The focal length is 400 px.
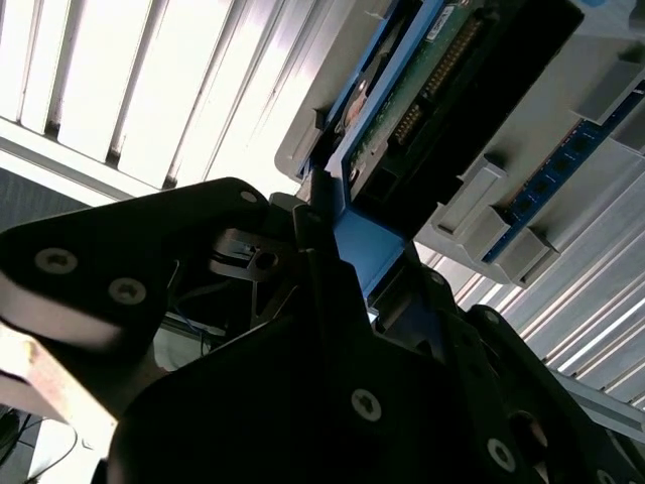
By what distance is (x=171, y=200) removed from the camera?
0.10 meters

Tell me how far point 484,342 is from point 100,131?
10.00 inches

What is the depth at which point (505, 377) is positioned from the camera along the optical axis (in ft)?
0.33

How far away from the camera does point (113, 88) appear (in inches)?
9.43

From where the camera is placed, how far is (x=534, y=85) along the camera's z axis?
0.766 ft

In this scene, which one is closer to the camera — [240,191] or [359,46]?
[240,191]

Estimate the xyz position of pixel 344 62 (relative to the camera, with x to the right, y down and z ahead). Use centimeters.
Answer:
(1.3, -10.2, 22.8)

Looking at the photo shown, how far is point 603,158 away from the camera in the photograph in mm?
258

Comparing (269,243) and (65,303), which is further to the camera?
(269,243)

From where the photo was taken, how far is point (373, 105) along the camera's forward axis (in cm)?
14.3

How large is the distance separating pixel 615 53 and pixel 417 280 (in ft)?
0.69

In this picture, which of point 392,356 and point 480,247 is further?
point 480,247

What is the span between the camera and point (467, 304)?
32.7 centimetres

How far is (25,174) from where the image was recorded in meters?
0.27

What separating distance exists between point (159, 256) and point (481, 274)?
0.28 meters

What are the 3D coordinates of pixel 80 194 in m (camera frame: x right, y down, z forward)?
(-0.167, -0.032, 0.274)

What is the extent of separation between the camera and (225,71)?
235 mm

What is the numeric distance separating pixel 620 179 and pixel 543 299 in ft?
0.35

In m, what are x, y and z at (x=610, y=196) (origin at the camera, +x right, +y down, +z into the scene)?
(0.202, -0.031, 0.277)

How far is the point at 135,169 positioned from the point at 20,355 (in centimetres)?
22.4

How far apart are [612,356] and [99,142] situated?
1.492 ft

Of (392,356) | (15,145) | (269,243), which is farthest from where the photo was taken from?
(15,145)

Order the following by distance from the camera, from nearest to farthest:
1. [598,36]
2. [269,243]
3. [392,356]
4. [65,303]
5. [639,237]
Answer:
[65,303] < [392,356] < [269,243] < [598,36] < [639,237]
